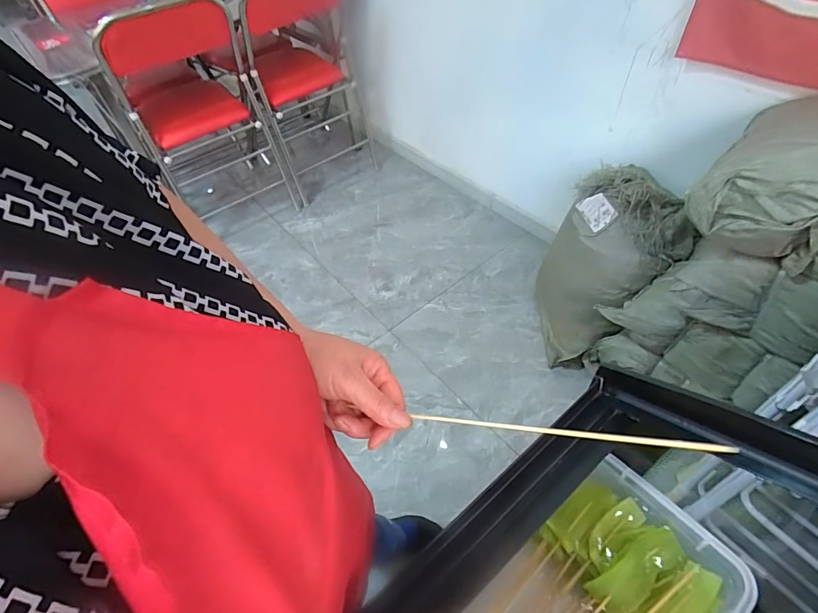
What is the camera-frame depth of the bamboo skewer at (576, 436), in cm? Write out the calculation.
Opposite edges: (412, 417), (740, 450)
Actual span across the view: about 22.1 cm
Span in pixels = sqrt((740 - 412)^2 + (450 - 417)^2) = 330 px
Focal length: about 430 px
Depth = focal length * actual span / span in pixels = 430 * 22.1 / 330 = 28.8 cm
